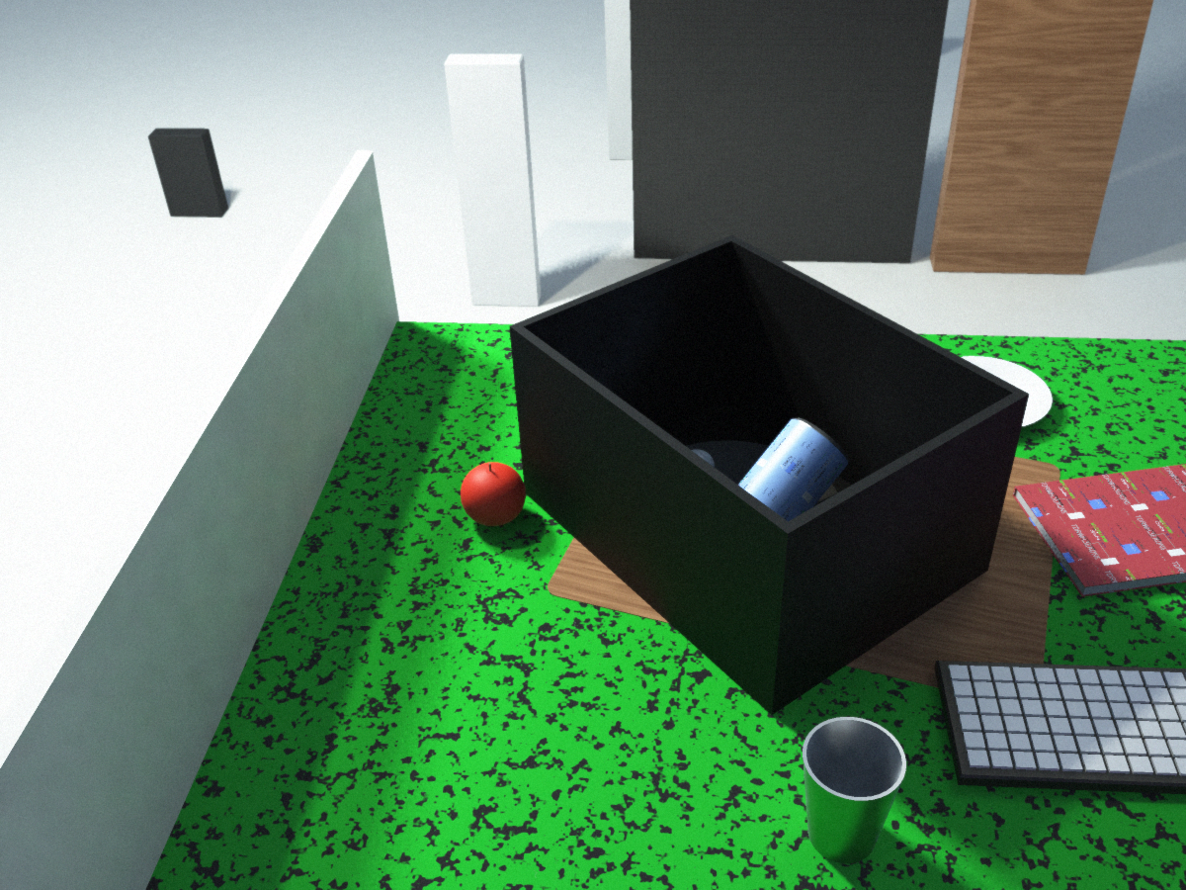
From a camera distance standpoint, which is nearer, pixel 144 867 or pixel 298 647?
pixel 144 867

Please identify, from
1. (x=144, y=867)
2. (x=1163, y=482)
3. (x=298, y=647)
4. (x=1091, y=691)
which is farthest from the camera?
(x=1163, y=482)

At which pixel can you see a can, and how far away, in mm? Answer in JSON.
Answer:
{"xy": [796, 469], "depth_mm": 1181}

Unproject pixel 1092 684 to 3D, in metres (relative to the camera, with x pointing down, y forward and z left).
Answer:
(0.215, 1.053, -0.449)

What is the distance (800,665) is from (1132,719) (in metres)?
0.289

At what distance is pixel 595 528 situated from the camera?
1.204 m

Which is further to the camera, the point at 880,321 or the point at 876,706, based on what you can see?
the point at 880,321

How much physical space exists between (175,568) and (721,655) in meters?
0.490

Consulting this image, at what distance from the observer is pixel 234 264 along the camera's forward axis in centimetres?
327.9

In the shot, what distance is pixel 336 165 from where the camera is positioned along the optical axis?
378.2 cm

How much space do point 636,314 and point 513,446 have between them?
9.11 inches

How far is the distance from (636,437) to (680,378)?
12.75 inches

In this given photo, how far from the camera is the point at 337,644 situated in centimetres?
114.6

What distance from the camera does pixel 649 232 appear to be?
3.167m

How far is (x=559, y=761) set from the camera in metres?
1.026

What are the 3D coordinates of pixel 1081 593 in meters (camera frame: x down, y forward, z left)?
(0.147, 1.161, -0.484)

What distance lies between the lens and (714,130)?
9.749 ft

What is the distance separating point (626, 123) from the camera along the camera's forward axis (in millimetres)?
3656
